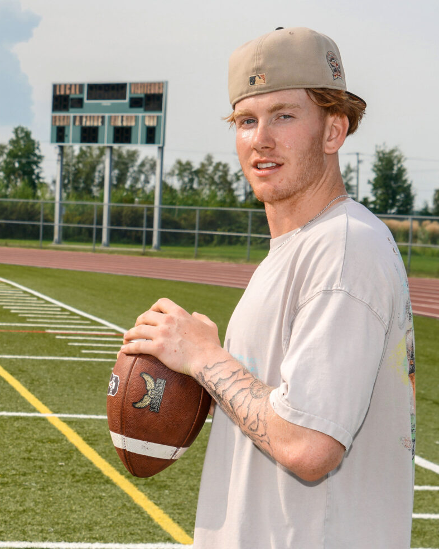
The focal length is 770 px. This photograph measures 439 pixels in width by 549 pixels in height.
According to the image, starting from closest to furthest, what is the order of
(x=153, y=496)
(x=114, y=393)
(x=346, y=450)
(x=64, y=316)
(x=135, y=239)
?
(x=346, y=450) → (x=114, y=393) → (x=153, y=496) → (x=64, y=316) → (x=135, y=239)

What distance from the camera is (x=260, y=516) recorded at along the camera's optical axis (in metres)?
1.53

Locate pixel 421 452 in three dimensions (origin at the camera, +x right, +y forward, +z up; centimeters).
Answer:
(147, 557, -129)

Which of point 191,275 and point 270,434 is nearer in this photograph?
point 270,434

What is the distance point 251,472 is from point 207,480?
5.3 inches

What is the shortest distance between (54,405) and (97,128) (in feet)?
103

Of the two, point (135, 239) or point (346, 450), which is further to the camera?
point (135, 239)

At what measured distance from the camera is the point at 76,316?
11830 mm

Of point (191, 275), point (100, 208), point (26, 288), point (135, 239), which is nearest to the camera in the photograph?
point (26, 288)

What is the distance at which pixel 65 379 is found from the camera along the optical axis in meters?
7.36

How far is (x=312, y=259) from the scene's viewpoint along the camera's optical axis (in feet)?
4.75

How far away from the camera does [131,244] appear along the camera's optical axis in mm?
33863

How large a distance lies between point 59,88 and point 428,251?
785 inches

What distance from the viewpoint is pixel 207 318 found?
1817mm

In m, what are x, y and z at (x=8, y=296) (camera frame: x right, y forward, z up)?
(-3.81, 13.90, -0.40)

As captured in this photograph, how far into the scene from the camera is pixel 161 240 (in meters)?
33.2

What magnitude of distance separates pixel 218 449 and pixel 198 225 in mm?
31419

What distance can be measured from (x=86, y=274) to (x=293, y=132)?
19394mm

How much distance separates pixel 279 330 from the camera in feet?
4.97

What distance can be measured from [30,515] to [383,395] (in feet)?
10.1

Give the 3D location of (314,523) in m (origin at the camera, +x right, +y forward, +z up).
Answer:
(0.18, 1.48, -0.48)

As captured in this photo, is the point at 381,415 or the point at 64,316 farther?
the point at 64,316

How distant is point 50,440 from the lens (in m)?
5.43
